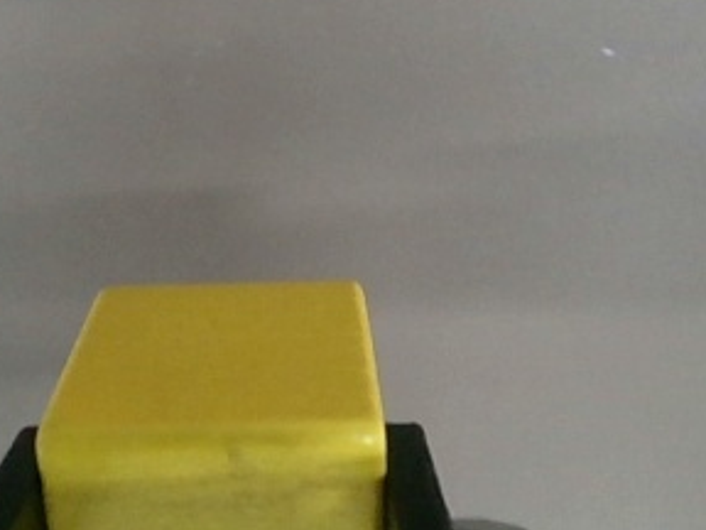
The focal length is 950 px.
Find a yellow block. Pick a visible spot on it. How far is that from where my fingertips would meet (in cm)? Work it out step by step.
Where the fingertips would meet: pixel (220, 470), depth: about 16.4 cm
Yellow block: pixel (214, 425), depth: about 13.4 cm
Ahead = object depth - fingertip depth = 13.4 - 16.4 = -3.0 cm
Right of the fingertips: about 0.1 cm
Down from the fingertips: about -1.7 cm
Straight-line distance = sqrt(ahead^2 + right^2 + down^2) = sqrt((-3.0)^2 + 0.1^2 + (-1.7)^2) = 3.4 cm
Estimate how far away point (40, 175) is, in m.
0.26
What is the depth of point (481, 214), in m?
0.26
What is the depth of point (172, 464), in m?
0.13
